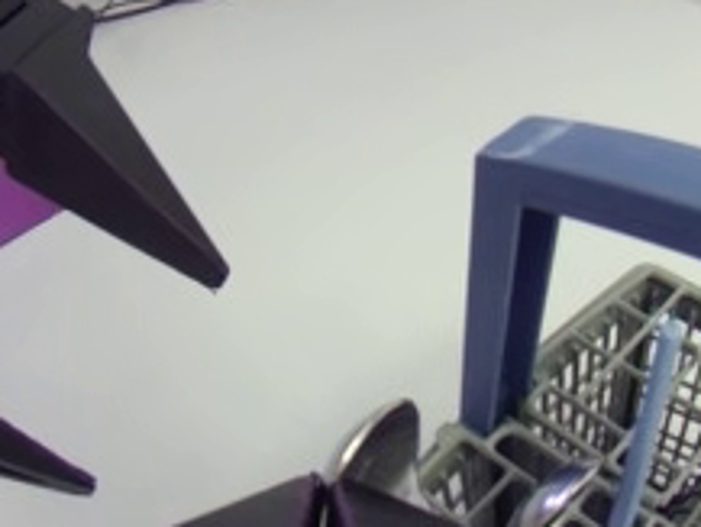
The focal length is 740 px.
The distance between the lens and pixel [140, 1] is 33.7 inches.
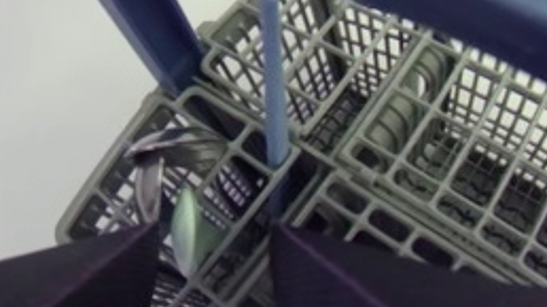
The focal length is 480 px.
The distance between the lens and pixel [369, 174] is 5.1 inches.
